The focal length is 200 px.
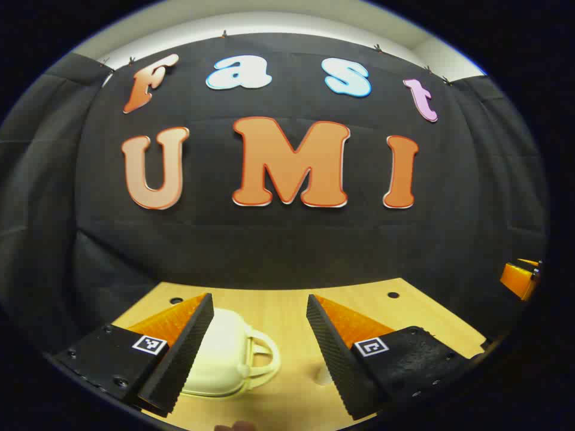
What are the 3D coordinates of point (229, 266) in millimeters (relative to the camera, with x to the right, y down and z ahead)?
(-215, 218, 676)

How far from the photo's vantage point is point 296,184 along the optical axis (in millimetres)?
604

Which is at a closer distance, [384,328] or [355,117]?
[384,328]

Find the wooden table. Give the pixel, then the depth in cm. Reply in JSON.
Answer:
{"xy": [287, 310], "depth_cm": 60.4}

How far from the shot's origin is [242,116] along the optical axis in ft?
1.747

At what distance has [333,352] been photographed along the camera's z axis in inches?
3.15

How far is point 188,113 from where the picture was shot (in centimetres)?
50.9

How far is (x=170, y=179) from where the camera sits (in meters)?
0.559

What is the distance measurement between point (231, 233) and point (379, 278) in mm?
622

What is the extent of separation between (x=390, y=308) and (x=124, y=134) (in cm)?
127.9

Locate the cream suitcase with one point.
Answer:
(223, 359)

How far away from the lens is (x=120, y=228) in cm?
56.7

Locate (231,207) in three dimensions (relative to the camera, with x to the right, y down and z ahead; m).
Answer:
(-0.184, -0.031, 0.612)

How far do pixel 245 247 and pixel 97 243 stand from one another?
2.240 ft

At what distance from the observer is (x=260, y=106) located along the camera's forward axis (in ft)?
1.728

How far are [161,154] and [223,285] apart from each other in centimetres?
62.4

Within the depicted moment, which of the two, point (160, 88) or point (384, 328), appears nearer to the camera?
point (384, 328)

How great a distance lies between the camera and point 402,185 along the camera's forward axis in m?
0.593
